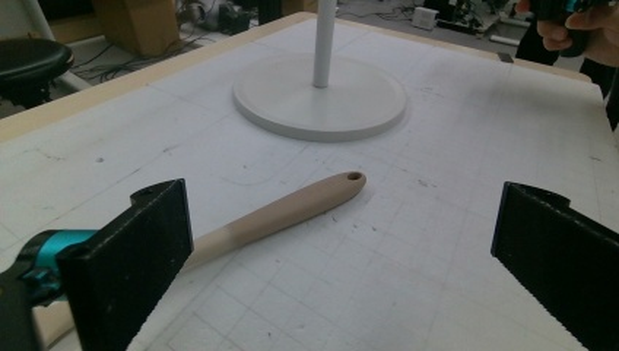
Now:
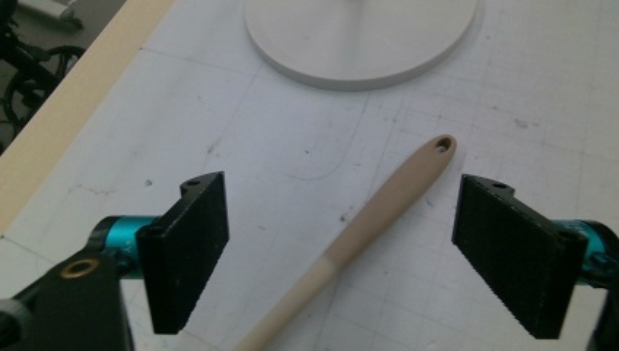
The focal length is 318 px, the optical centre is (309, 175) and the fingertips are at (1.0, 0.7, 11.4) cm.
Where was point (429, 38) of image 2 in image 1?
[364, 118]
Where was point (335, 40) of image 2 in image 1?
[295, 105]
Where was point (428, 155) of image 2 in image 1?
[339, 179]
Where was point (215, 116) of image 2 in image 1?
[182, 131]
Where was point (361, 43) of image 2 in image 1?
[313, 110]
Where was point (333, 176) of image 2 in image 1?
[260, 185]
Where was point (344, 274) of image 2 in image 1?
[239, 254]
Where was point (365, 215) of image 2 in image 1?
[273, 207]
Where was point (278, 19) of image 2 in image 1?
[258, 87]
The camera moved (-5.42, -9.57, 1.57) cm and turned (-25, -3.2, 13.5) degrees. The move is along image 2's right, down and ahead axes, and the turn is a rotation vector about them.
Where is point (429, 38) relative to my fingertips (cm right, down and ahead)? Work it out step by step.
Match in image 1: (364, 118)
Lens distortion: small
With the camera's turn undone = (364, 118) rotated by (25, 3.2, -13.5) degrees = (359, -67)
Shift in y = -67 − 38 = -105 px
Pixels from centre = -67 − 175 = -242 px
Depth = (focal length × move down − pixels from centre × move ahead) / shift = (318 × (-9.57) − (-242) × 1.57) / (-105) = (-3043.26 − (-379.94)) / (-105) = -2663.32 / (-105) = 25.4 cm
Right of the camera = (x − centre x) × depth / focal length = (429 − 309) × 25.4 / 318 = 9.6 cm
Down from the camera = (y − centre y) × depth / focal length = (38 − 175) × 25.4 / 318 = -10.9 cm
From the fingertips = (right, down, depth) − fingertips = (9.6, -10.9, 25.4) − (1.0, 0.7, 11.4) = (8.6, -11.6, 14.0) cm
Between the fingers? no
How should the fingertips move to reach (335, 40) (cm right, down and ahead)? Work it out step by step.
Match in image 1: (295, 105)
Lens distortion: small
With the camera's turn undone = (295, 105) rotated by (25, 3.2, -13.5) degrees = (273, -61)
Shift in y = -61 − 40 = -101 px
Pixels from centre = -61 − 175 = -236 px
Depth = (focal length × move down − pixels from centre × move ahead) / shift = (318 × (-9.57) − (-236) × 1.57) / (-101) = (-3043.26 − (-370.52)) / (-101) = -2672.74 / (-101) = 26.5 cm
Right of the camera = (x − centre x) × depth / focal length = (335 − 309) × 26.5 / 318 = 2.2 cm
Down from the camera = (y − centre y) × depth / focal length = (40 − 175) × 26.5 / 318 = -11.2 cm
From the fingertips = (right, down, depth) − fingertips = (2.2, -11.2, 26.5) − (1.0, 0.7, 11.4) = (1.2, -11.9, 15.1) cm
Between the fingers? no
